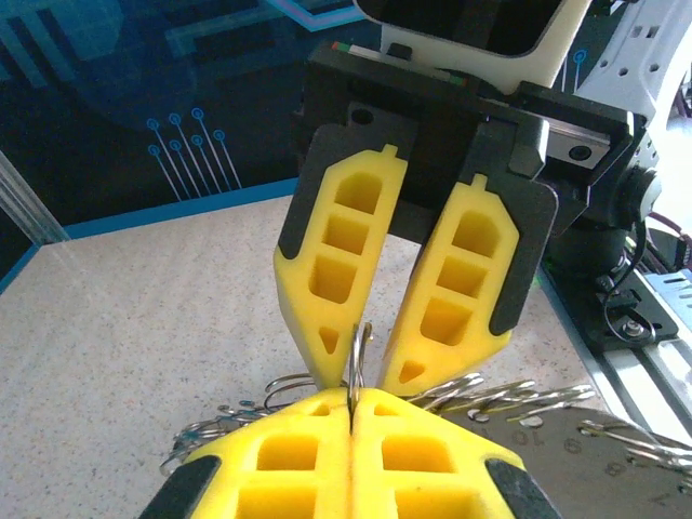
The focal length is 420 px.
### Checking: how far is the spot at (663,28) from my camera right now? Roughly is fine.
About 0.29 meters

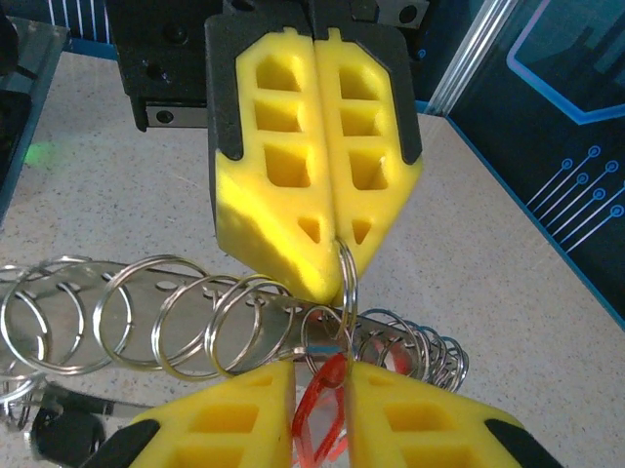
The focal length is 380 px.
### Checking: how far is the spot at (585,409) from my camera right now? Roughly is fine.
About 0.39 meters

